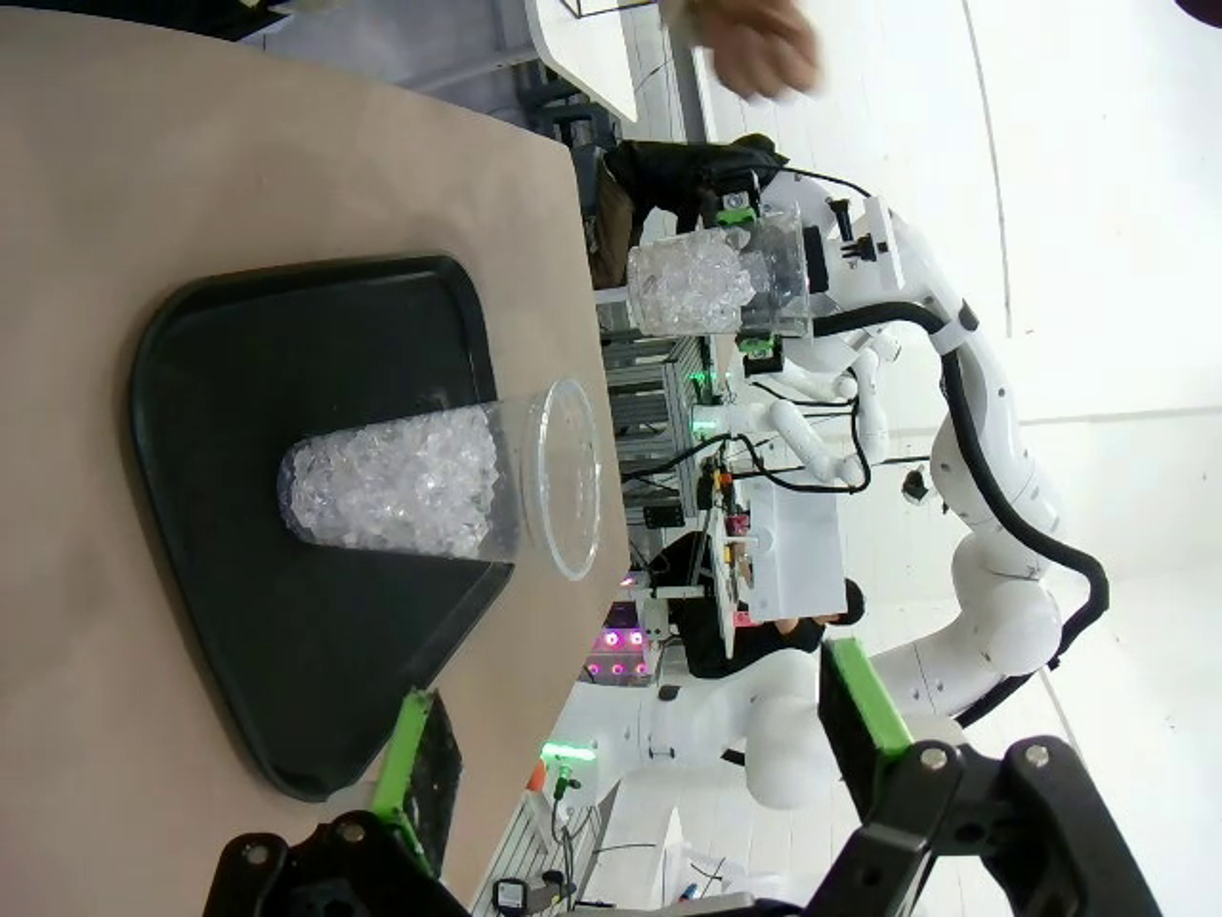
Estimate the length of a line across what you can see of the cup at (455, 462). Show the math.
Actual size ≈ 15.6 cm
Edges: (301, 441), (598, 483)
Size in the image = √((598 − 301)² + (483 − 441)²) = 300 px
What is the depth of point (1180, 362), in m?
3.274
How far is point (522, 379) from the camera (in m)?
0.653
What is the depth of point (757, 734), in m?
0.806
